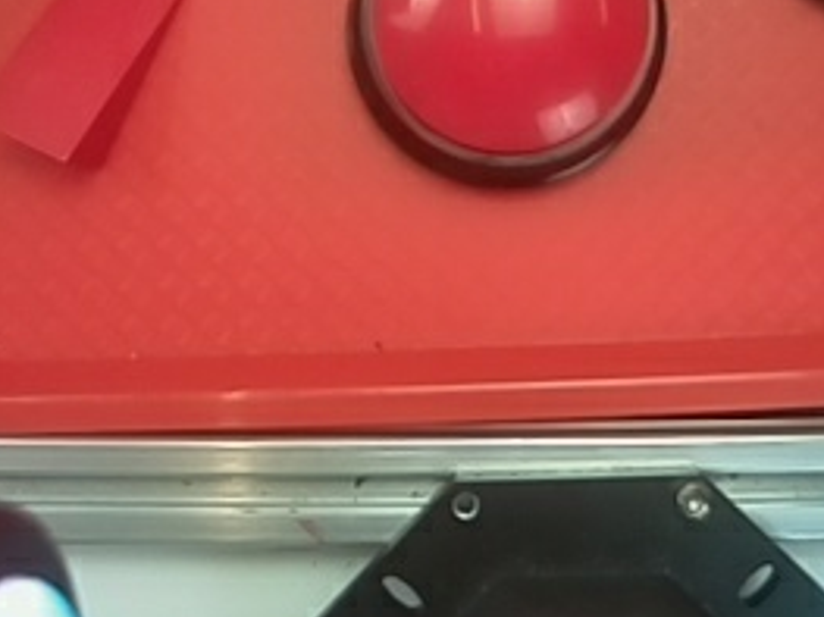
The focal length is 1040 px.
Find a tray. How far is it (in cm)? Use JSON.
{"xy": [468, 321], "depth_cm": 29.4}
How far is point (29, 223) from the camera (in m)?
0.292
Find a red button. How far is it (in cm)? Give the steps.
Pixel: (509, 14)
Edge pixels: (352, 26), (662, 26)
Apparent span = 662 - 352 = 310 px
Real span ≈ 8.4 cm
Distance from the camera = focal length · real span / apparent span = 1040 · 8.4 / 310 = 28.2 cm
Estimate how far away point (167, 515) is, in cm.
28.6
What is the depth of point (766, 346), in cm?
28.9
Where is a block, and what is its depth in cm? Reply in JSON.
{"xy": [89, 54], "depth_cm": 28.2}
